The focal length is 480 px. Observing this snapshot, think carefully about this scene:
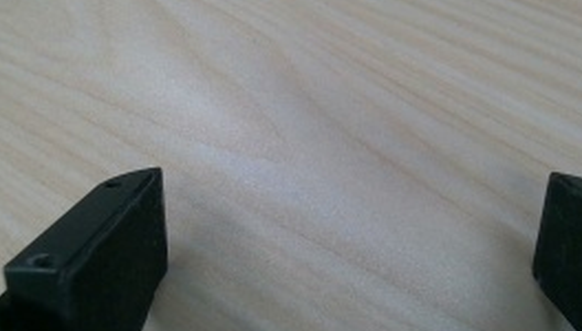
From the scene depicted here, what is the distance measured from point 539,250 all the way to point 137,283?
0.079 meters

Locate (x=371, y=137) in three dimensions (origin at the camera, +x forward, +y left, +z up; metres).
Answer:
(0.119, -0.020, 0.007)

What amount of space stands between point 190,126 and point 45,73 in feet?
0.146

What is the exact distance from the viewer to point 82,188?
11.4 cm

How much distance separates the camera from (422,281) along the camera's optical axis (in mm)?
102

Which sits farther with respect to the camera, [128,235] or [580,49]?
[580,49]

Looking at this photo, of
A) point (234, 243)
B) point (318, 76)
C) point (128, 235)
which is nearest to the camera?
point (128, 235)

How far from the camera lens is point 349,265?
4.08 inches

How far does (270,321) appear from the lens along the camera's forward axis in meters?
0.098

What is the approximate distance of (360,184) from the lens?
0.370ft

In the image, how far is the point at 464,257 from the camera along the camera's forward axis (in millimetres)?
104

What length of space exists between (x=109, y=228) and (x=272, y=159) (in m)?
0.054

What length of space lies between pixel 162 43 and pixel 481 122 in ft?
0.291

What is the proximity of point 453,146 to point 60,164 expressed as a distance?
9.6cm

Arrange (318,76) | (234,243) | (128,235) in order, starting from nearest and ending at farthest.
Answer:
(128,235), (234,243), (318,76)

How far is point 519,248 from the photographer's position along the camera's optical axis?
105 mm

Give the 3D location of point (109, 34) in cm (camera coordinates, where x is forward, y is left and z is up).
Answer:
(13.6, 5.1, 3.7)

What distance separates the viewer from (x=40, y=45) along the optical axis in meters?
0.135

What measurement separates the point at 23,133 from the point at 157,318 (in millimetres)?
60

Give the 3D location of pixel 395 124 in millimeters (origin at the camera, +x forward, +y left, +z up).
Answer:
(121, -27, 10)

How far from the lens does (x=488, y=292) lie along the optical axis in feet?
0.329

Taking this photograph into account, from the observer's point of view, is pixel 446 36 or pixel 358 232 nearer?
pixel 358 232
